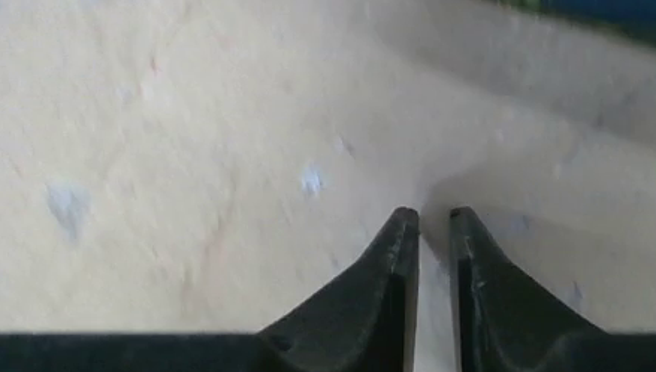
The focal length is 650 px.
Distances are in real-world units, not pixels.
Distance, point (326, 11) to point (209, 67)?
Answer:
Just about 3.8 cm.
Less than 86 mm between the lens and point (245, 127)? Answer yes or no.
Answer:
no
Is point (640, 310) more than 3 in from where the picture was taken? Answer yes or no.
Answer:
yes
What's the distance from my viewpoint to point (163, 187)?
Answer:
About 19.2 cm.
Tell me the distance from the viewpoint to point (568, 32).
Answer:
Close to 13.3 cm.
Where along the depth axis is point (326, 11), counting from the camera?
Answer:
It's 16.0 cm away.
